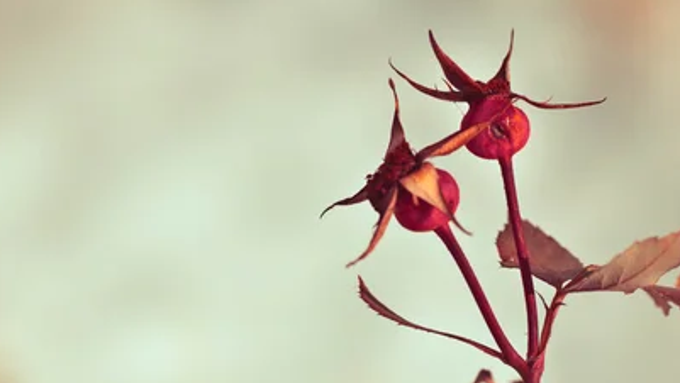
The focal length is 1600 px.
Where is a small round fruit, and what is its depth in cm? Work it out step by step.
Location: (424, 209)
Endpoints: (399, 222), (457, 188)
Apparent span = sqrt((457 - 399)^2 + (222 - 188)^2) = 67 px
Actual span: about 1.1 cm
Distance = focal length * actual span / apparent span = 1600 * 1.1 / 67 = 26.3 cm
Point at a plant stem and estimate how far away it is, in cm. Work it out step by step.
Location: (521, 258)
Endpoints: (506, 158), (533, 360)
Apparent span = sqrt((533 - 506)^2 + (360 - 158)^2) = 204 px
Actual span: about 3.5 cm
Distance = focal length * actual span / apparent span = 1600 * 3.5 / 204 = 27.5 cm
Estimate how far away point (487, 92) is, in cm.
28.1
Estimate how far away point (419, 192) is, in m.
0.260
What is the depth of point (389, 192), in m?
0.262
